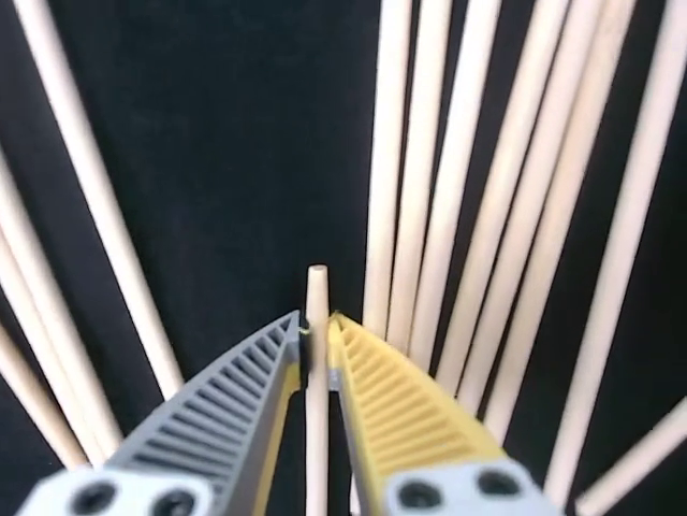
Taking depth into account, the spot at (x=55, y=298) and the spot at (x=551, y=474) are 15 centimetres apart.
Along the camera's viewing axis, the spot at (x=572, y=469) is 14 centimetres out.
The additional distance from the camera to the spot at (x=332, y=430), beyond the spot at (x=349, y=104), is 4 centimetres.
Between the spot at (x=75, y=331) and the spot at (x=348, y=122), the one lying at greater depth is the spot at (x=75, y=331).
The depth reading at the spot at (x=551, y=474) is 15 centimetres.
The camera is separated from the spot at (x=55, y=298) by 12 centimetres.
